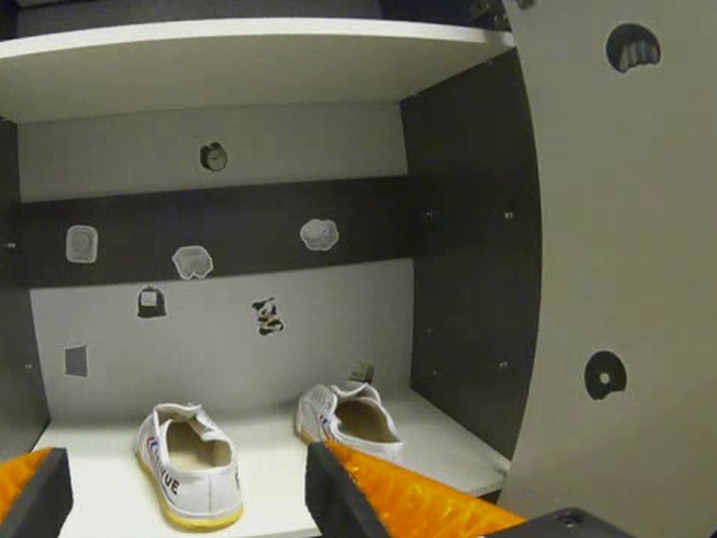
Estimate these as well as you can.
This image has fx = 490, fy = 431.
Guess how far the spot at pixel column 500, row 234 is from the lens. No need to be exact. Approximately 454 millimetres
Give the depth of the spot at pixel column 520, row 379 relative to the camera. No need to be exact. Approximately 435 millimetres
Camera-to-spot at pixel column 266, row 514 range? No need to be exact. Approximately 377 millimetres
Determine whether the spot at pixel column 72, row 188 is positioned farther from the camera than the spot at pixel column 555, row 47. Write 1 for yes and 0 for no. 1
